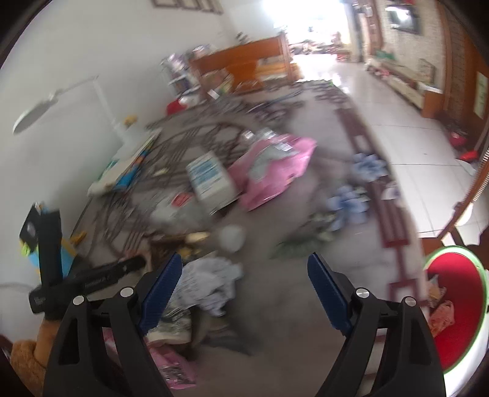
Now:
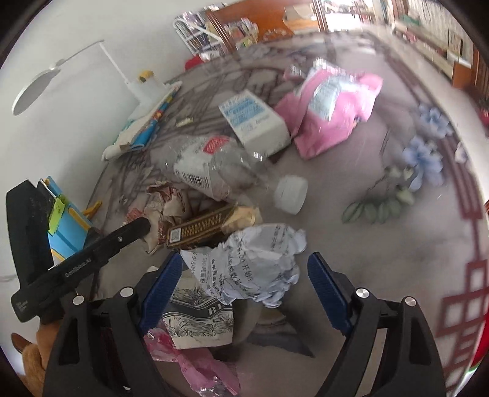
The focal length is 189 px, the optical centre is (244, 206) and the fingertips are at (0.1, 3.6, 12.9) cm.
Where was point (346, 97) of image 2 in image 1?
[278, 163]
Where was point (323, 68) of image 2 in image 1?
[264, 138]
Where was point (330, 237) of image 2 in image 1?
[260, 268]
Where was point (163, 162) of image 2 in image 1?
[141, 208]
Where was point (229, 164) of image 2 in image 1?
[189, 215]
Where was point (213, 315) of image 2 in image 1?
[176, 320]
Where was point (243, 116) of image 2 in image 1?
[203, 177]
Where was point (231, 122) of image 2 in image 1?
[193, 181]
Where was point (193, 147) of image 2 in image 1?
[165, 200]
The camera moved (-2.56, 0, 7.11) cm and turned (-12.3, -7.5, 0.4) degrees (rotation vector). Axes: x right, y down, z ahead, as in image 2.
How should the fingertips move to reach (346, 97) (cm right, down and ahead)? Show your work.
In image 1: (278, 163)
Lens distortion: too large to triangulate
Depth: about 13.1 cm
Right of the camera: about 9.2 cm
Down from the camera: about -9.8 cm
From the fingertips = (right, down, depth) - fingertips = (9.2, -9.8, 13.1) - (0.1, 3.6, 12.9) = (9.1, -13.4, 0.2) cm
If I closed now, would that point be between the fingertips? no
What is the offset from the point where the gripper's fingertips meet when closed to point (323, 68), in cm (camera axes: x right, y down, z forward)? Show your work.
In image 1: (264, 138)
Lens distortion: too large to triangulate
Depth: about 13.4 cm
Right of the camera: about 7.6 cm
Down from the camera: about -13.3 cm
From the fingertips = (right, down, depth) - fingertips = (7.6, -13.3, 13.4) - (0.1, 3.6, 12.9) = (7.5, -16.9, 0.5) cm
If I closed now, would that point be between the fingertips? no
